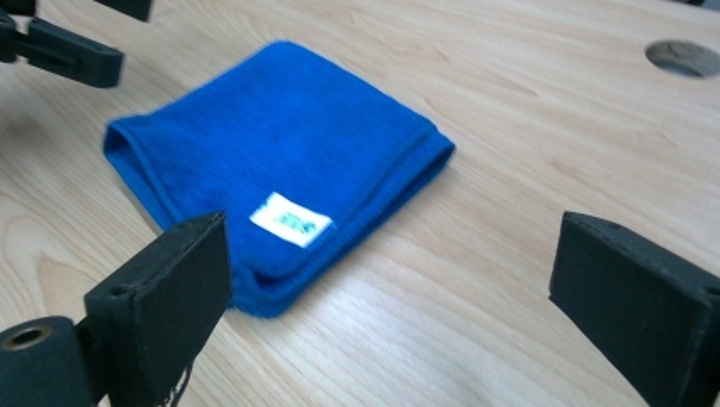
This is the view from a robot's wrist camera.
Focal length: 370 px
Prompt: What's the z-distance of the spot at (x=681, y=36) from the camera? Measure in millimetres. Roughly is fine. Tell me briefly.
Response: Roughly 283 mm from the viewpoint.

Prompt: Estimate the distance that separates the cloth at (x=281, y=144) and the spot at (x=107, y=36). Measure in millimetres. Roughly is fine. Tell me briefly.
Response: Just about 258 mm.

Prompt: Camera distance of the spot at (x=637, y=340)? Measure in millimetres. Roughly is fine. Tell me briefly.
Response: It's 70 mm away.

Prompt: which one is more distant the spot at (x=652, y=21) or the cloth at (x=281, y=144)
Tell me briefly.
Response: That's the spot at (x=652, y=21).

Prompt: Measure the straight-line distance from the spot at (x=399, y=331) to the spot at (x=469, y=99). Measure in millimetres. Roughly is fine. Tell me briefly.
Response: They're about 168 mm apart.

Prompt: Estimate the real-world distance between the spot at (x=681, y=36) and the spot at (x=257, y=38). Measure in millimetres. Roughly is fine. Tell me briefly.
Response: Straight line: 341 mm.

